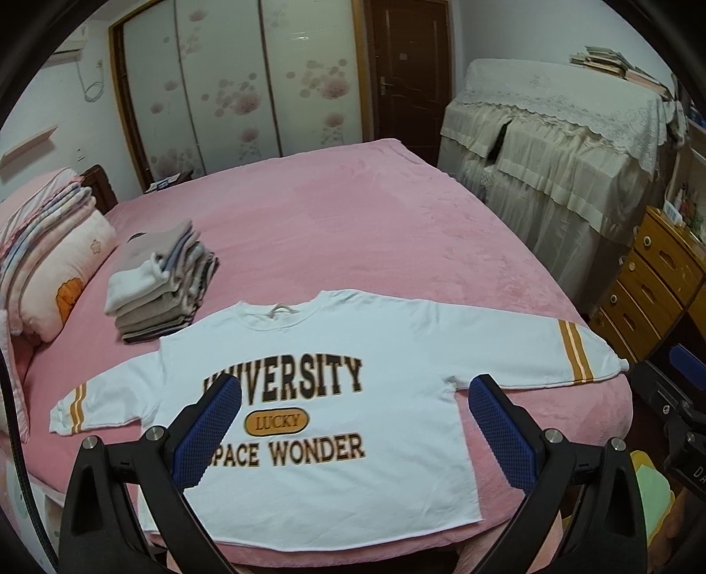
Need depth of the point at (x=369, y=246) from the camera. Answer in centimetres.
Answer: The point at (x=369, y=246) lies at roughly 64.4 centimetres from the camera.
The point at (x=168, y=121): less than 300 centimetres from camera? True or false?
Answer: true
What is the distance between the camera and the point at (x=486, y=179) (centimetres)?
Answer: The z-distance from the camera to the point at (x=486, y=179) is 129.7 centimetres.
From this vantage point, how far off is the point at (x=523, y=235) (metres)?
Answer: The point at (x=523, y=235) appears at a camera distance of 1.118 metres.
